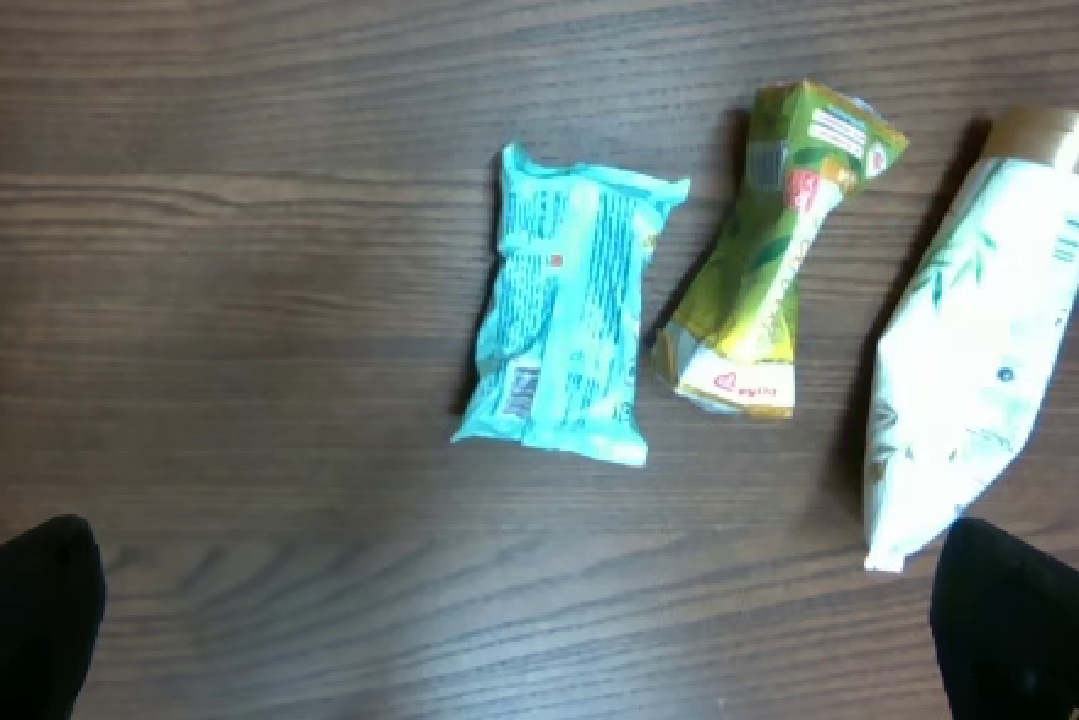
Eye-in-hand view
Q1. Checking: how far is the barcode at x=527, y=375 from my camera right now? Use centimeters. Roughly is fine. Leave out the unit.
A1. 33

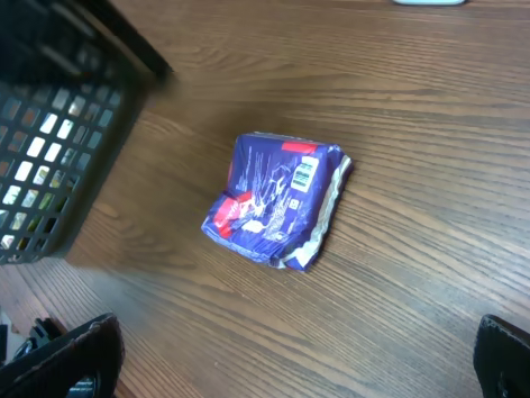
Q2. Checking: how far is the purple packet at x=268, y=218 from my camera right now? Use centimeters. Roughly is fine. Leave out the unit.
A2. 36

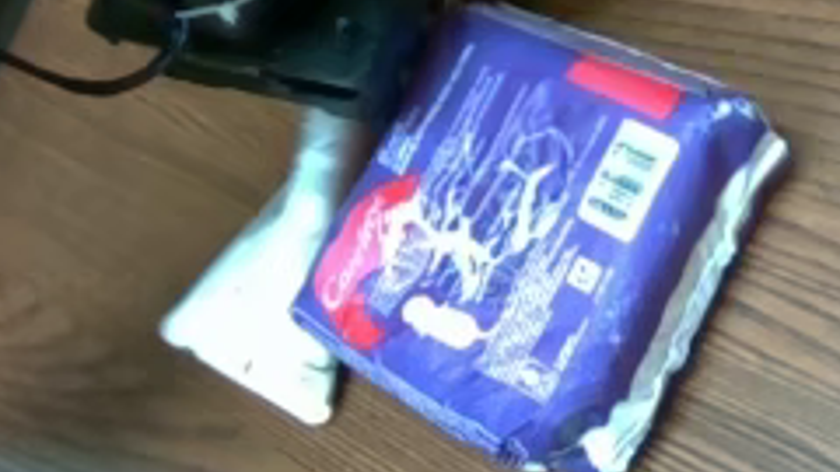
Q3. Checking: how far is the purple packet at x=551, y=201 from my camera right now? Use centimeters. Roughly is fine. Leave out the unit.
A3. 34

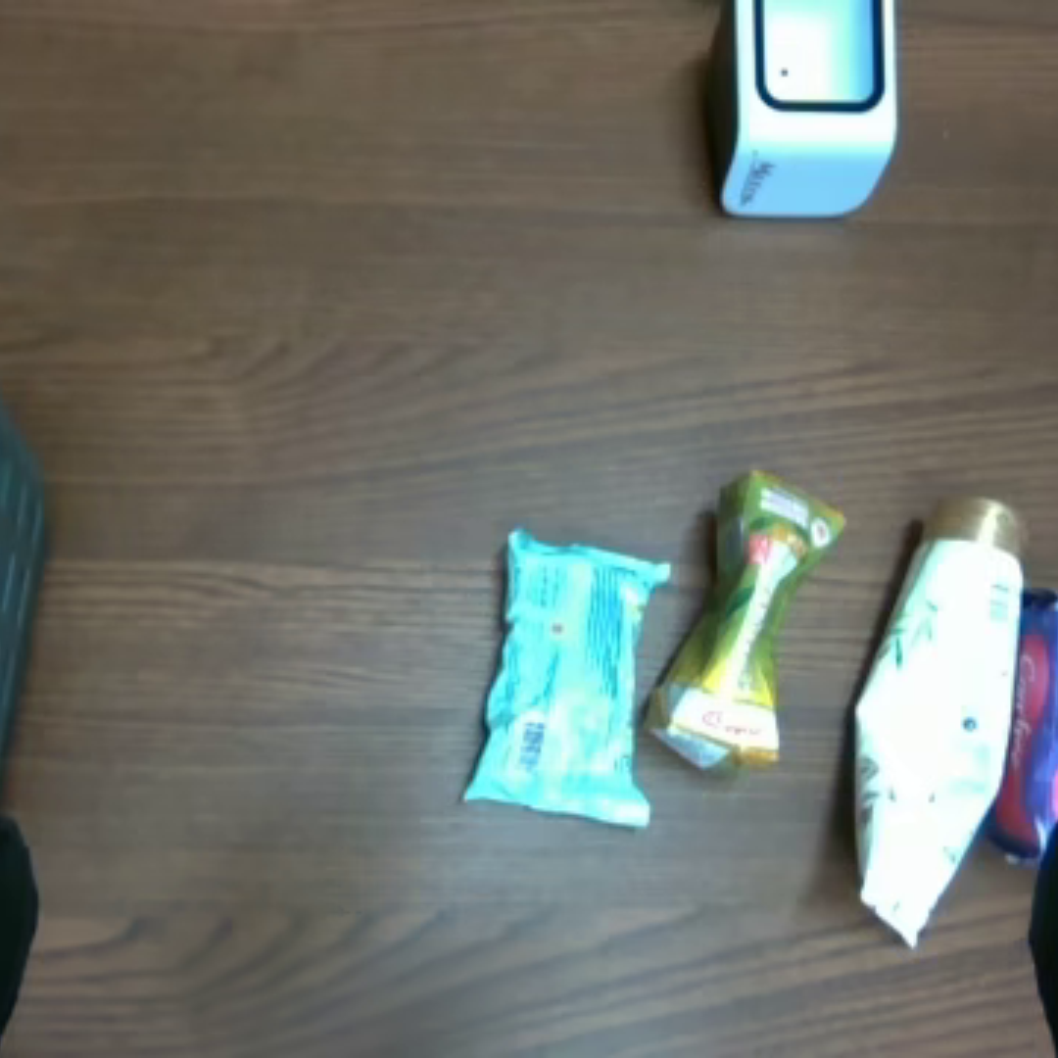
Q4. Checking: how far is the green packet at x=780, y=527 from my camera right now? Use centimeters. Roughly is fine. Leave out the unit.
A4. 43

